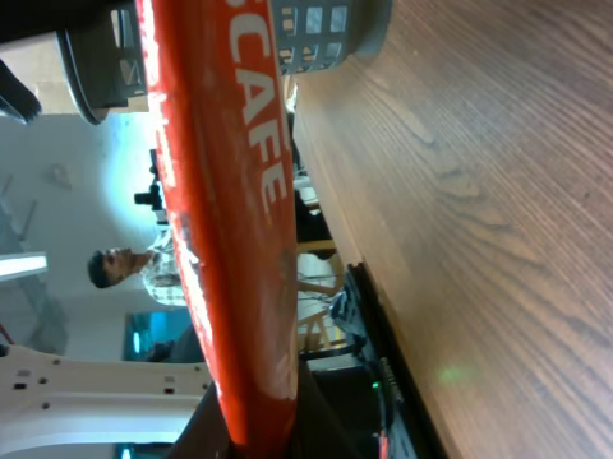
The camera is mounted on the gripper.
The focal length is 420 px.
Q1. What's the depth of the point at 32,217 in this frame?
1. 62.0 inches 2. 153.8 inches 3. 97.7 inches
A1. 2.

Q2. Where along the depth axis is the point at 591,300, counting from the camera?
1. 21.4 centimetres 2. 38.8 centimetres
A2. 1.

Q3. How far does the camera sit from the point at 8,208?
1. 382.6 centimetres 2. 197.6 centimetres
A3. 1.

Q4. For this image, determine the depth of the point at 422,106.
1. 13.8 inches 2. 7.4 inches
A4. 1.

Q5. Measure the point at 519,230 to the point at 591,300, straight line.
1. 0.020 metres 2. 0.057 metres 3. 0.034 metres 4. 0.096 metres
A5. 2.

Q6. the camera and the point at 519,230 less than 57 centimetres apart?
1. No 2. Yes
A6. 2.

